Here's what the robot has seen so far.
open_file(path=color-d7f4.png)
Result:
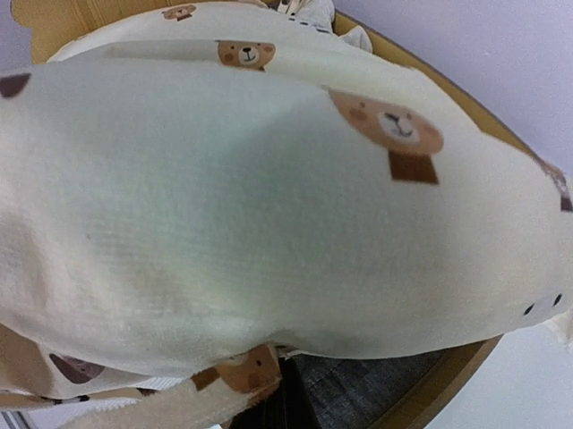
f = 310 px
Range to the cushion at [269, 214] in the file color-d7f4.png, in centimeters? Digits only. 4.8
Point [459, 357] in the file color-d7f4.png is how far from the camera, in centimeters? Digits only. 16.9
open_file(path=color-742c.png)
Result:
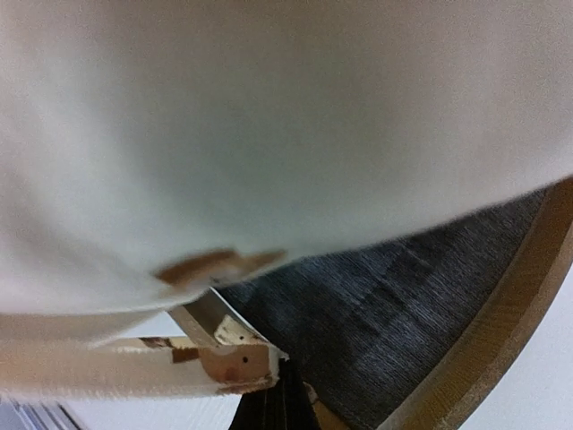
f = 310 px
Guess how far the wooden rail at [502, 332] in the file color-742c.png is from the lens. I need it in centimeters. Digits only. 9.5
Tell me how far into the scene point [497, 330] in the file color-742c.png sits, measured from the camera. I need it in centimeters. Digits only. 9.9
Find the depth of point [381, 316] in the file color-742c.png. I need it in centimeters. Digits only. 13.4
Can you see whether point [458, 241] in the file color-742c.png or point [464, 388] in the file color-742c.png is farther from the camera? point [458, 241] in the file color-742c.png
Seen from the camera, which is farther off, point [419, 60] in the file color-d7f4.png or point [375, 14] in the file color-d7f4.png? point [375, 14] in the file color-d7f4.png
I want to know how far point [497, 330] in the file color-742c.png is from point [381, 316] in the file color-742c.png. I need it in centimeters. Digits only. 5.4
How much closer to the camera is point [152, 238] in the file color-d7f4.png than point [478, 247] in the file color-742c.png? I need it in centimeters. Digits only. 8.2
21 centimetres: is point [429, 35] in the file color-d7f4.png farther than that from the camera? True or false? true
